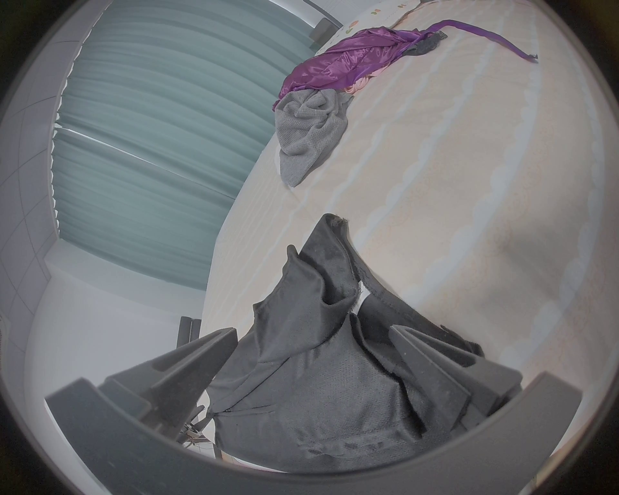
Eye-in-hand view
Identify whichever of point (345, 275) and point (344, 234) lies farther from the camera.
Point (344, 234)

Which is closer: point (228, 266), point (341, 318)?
Point (341, 318)

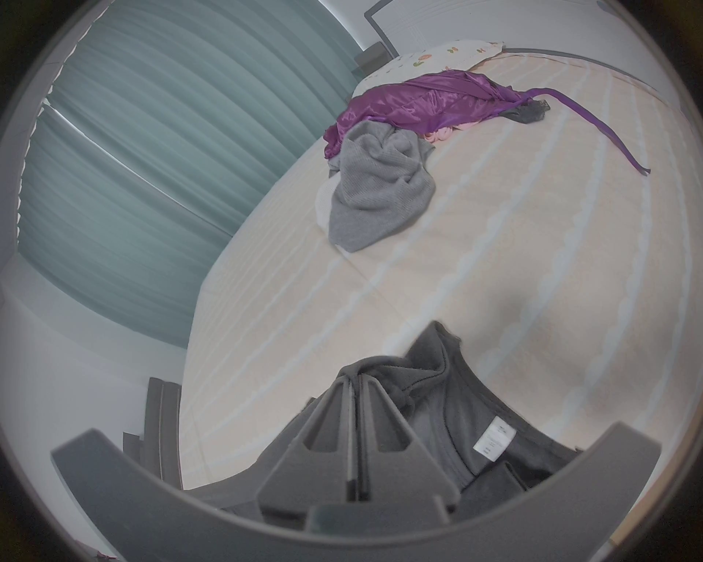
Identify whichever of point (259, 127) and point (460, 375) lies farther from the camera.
Point (259, 127)

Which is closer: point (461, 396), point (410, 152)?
Point (461, 396)

